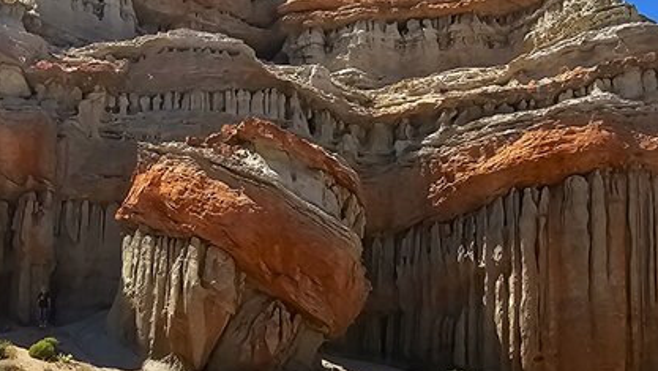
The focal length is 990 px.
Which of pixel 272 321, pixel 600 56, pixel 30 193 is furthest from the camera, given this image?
pixel 600 56

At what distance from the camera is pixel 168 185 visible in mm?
26667

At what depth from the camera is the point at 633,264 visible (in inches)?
1207

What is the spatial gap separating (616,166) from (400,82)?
11926 millimetres

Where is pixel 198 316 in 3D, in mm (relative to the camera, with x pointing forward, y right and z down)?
(24900, -3306, 3307)

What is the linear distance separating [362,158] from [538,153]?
703 centimetres

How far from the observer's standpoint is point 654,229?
102 feet

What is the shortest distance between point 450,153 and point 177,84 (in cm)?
989

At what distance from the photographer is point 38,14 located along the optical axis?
1534 inches

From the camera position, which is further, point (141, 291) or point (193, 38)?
point (193, 38)

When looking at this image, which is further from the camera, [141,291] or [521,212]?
[521,212]

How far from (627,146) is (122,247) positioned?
15695mm

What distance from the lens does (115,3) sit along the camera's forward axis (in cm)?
4277

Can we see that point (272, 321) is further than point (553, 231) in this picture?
No

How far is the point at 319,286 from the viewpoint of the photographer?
85.6ft

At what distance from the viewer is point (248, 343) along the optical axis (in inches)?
996

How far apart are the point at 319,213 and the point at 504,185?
837 centimetres

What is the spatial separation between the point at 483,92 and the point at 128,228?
14593 millimetres

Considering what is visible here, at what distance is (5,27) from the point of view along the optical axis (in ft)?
109

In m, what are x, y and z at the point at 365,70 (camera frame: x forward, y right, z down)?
(45.01, 1.62, -5.21)

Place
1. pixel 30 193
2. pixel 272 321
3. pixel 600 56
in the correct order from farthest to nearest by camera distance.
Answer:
pixel 600 56, pixel 30 193, pixel 272 321

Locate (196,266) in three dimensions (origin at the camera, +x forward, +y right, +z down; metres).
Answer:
(25.35, -3.41, 2.07)

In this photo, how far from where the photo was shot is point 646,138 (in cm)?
3186
